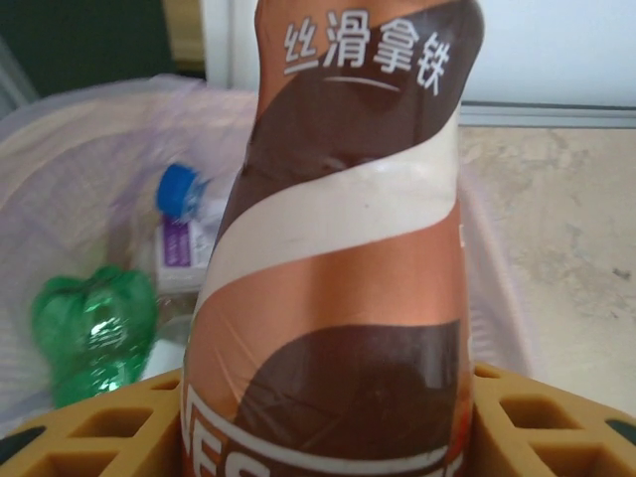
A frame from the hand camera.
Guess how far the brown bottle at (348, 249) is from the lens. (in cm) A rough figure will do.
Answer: Depth: 5 cm.
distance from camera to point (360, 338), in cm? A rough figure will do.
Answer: About 5 cm.
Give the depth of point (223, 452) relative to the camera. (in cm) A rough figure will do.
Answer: 5 cm.
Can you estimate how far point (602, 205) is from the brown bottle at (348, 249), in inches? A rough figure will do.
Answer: The distance is about 29 in.
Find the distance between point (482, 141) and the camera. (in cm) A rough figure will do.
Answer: I'd say 63 cm.
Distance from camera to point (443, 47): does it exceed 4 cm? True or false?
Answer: True
